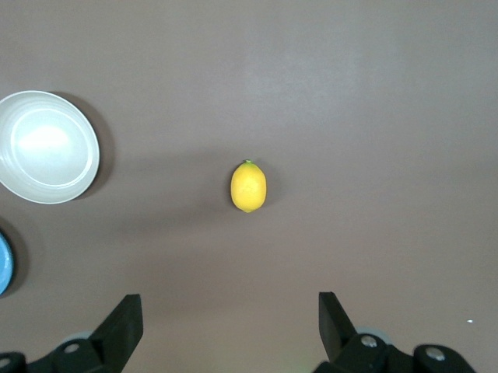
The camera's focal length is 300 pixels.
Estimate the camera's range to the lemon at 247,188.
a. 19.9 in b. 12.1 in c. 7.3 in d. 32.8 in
a.
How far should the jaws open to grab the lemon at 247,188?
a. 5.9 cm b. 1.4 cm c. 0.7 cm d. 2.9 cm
a.
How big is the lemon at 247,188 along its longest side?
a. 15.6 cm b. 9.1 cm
b.
